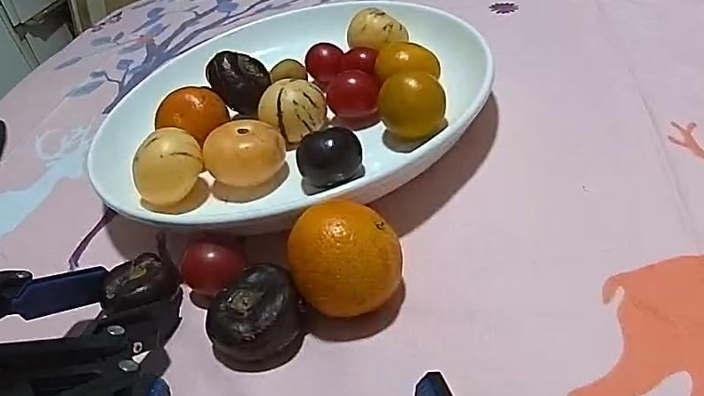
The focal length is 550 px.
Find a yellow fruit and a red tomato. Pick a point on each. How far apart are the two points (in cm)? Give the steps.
Yellow fruit: at (343, 252), depth ~ 20.4 cm
Red tomato: at (209, 263), depth ~ 24.6 cm
Gap in the image plane ~ 5.7 cm
Depth gap = 24.6 - 20.4 = 4.2 cm
Total distance = sqrt(gap in the image plane**2 + depth gap**2) = sqrt(5.7**2 + 4.2**2) = 7.1 cm
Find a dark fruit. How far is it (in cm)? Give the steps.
Location: (327, 159)
Edges: (298, 167), (362, 146)
Size in the image = sqrt((362 - 298)**2 + (167 - 146)**2) = 67 px
Actual size ~ 3.3 cm
Depth = focal length * actual size / size in the image = 550 * 3.3 / 67 = 27.1 cm
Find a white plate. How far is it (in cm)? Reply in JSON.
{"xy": [466, 63], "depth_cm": 31.0}
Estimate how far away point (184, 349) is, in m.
0.240
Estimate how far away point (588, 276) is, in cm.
20.2
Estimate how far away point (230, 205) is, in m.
0.295
